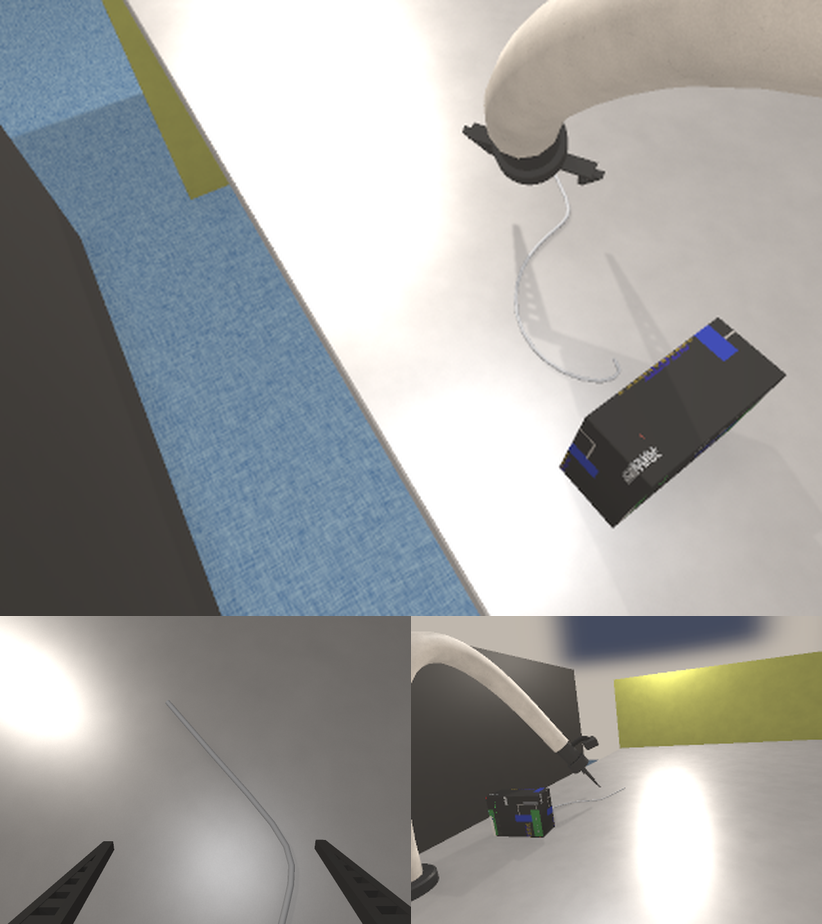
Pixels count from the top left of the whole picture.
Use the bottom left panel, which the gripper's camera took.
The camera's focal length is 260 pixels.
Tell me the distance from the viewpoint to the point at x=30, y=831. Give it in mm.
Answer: Roughly 152 mm.
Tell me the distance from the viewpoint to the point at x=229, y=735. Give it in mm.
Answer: Roughly 165 mm.
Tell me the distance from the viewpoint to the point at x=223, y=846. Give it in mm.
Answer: Roughly 144 mm.
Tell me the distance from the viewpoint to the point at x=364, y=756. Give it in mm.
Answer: Roughly 157 mm.
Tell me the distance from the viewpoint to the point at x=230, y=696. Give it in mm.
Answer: Roughly 174 mm.
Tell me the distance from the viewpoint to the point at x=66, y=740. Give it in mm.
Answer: Roughly 169 mm.
